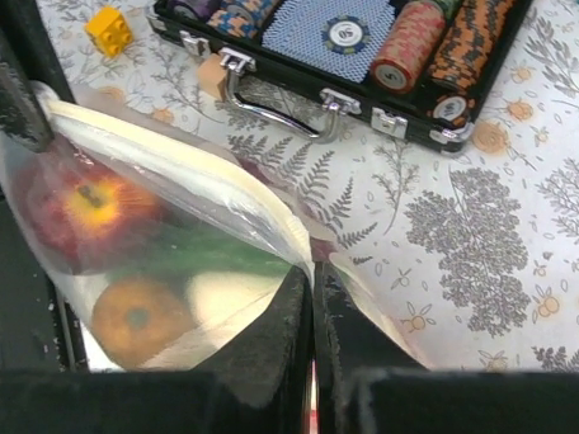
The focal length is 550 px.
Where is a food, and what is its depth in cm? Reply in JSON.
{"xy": [142, 317], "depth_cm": 22.6}
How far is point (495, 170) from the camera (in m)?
0.436
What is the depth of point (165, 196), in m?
0.186
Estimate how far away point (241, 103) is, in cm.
46.3
